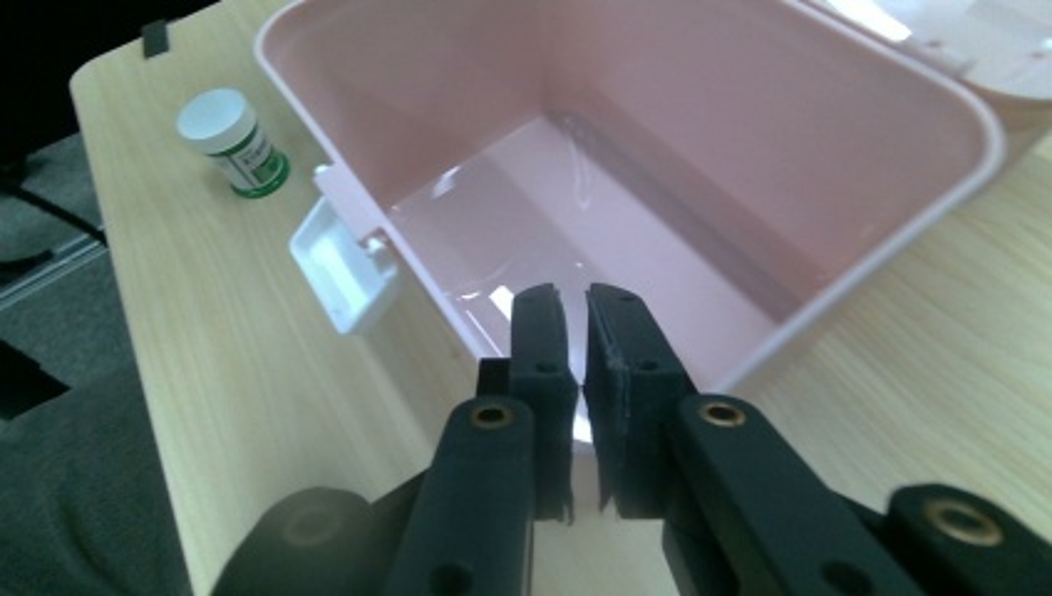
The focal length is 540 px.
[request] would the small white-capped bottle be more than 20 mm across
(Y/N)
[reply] Y
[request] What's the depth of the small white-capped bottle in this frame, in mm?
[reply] 300 mm
